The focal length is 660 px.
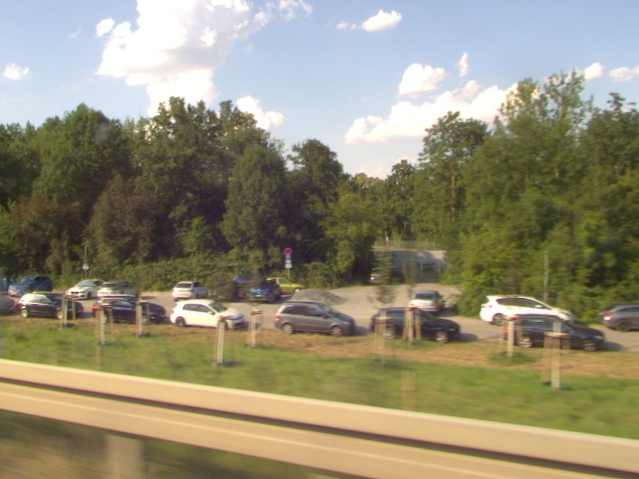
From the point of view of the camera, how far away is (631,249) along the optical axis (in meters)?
41.3

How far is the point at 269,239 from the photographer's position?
60916 mm

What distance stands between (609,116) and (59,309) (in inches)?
1587

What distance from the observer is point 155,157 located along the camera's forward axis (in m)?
61.5

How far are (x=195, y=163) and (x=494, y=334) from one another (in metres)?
40.7

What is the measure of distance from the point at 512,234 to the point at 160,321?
22632 millimetres

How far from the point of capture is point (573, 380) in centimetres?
2368

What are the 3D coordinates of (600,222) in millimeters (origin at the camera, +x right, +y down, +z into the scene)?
(15793, -936, 39161)

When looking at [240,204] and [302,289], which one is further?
[240,204]

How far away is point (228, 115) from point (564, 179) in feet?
134

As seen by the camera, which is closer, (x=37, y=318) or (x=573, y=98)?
(x=37, y=318)

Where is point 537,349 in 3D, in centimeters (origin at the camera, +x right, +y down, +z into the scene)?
(1024, 507, 3256)

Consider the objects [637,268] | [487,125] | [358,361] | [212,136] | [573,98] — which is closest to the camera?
[358,361]

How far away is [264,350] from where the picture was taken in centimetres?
2785

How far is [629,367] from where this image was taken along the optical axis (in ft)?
94.7

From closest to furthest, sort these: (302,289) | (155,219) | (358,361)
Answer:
(358,361) → (302,289) → (155,219)

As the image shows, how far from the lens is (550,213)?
144ft

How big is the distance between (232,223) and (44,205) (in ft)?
57.2

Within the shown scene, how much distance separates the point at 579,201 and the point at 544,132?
921 centimetres

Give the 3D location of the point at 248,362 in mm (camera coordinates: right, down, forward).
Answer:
(-2737, 4494, 24771)

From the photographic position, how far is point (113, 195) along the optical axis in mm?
61551

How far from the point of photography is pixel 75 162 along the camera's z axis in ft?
212
